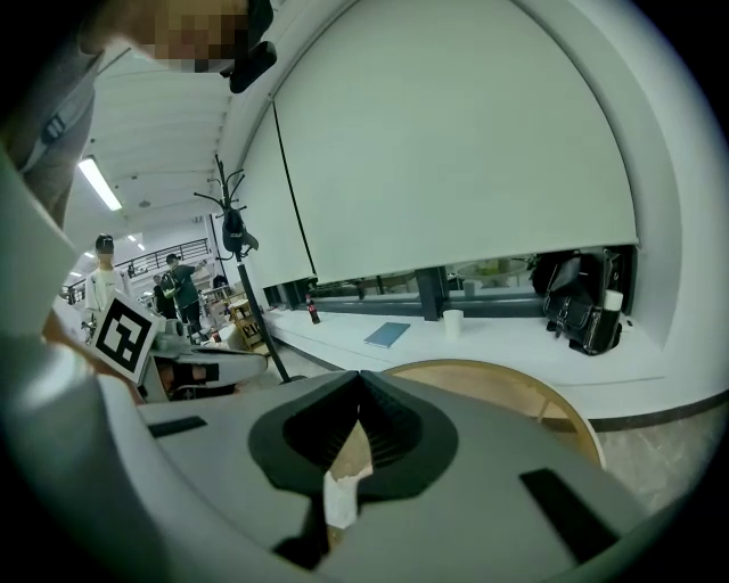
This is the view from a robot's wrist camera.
Q1. How far does the camera sit from the point at <286, 142>?
A1. approx. 1066 mm

Q2. How far does the camera sit from the point at <209, 321>?
A2. approx. 2968 mm

Q3. How far does the camera sit from the point at <459, 415>?
A3. approx. 50 mm

Q4. How far does the camera sit from the point at <457, 188>?
A4. approx. 541 mm

Q5. How far does the camera sit from the point at <324, 294>?
A5. approx. 2425 mm

Q6. How far does the camera sit from the point at <406, 148>?
A6. approx. 598 mm

Q7. If you measured straight from the point at <286, 142> to the point at <209, 321> with a ruler, what would you get?
A7. approx. 3786 mm

